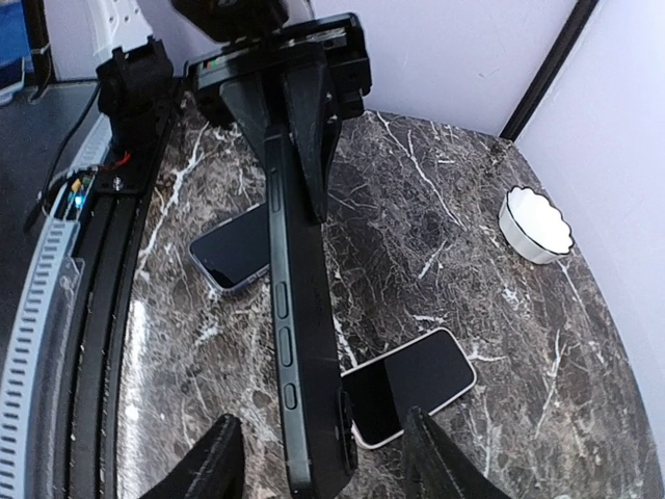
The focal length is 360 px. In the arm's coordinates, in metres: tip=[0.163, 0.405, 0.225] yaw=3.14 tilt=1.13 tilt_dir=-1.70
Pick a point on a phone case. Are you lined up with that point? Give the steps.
Phone case: at (319, 449)
Where the gripper would land if lowered straight down: (323, 431)
Gap right in the picture ≈ -0.001 m
Gap up in the picture ≈ -0.006 m
Picture right, in the arm's axes = (cos(yaw), sin(yaw)) = (cos(3.14), sin(3.14)) = (-1.000, 0.002)
Picture up, in the arm's axes = (-sin(yaw), cos(yaw)) = (-0.002, -1.000)
Move = gap right × picture right + gap up × picture up = -0.001 × (-1.000, 0.002) + (-0.006) × (-0.002, -1.000) = (0.001, 0.006) m
New position = tip + move = (0.163, 0.405) + (0.001, 0.006) = (0.164, 0.411) m
Length of the move = √(0.001² + 0.006²) = 0.006 m
Lined up (within 0.02 m)? 0.006 < 0.02, so yes
